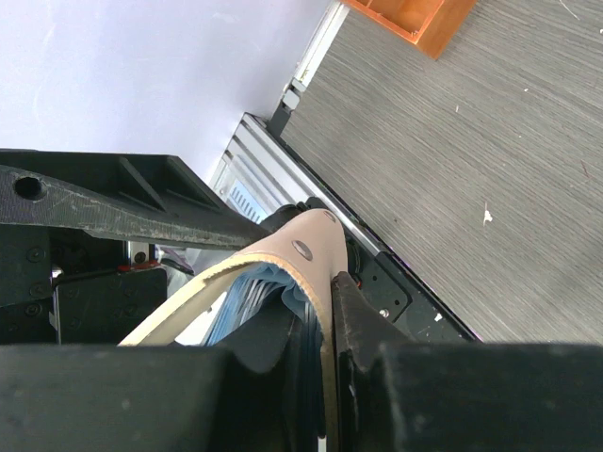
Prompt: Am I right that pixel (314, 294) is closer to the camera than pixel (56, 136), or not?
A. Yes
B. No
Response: A

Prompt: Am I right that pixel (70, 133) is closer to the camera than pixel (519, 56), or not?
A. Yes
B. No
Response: B

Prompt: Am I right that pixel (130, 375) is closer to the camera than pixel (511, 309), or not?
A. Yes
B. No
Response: A

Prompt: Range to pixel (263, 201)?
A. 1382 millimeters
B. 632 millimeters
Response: B

